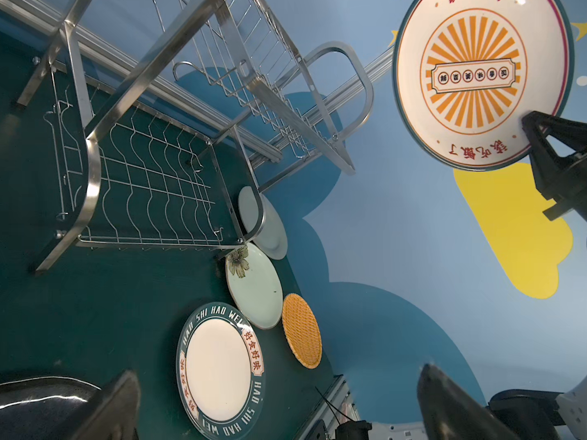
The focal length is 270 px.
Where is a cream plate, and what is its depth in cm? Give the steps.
Location: (482, 49)
Opposite edges: (412, 4), (539, 111)
Size in the image = √((539 - 412)² + (111 - 4)²) = 166 px
Physical size ≈ 17.8 cm
Depth = focal length × physical size / size in the image = 270 × 17.8 / 166 = 29.0 cm
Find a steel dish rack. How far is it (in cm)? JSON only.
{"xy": [140, 181], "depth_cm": 48.6}
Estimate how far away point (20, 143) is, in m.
0.352
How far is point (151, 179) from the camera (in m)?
0.507
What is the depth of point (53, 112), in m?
0.407
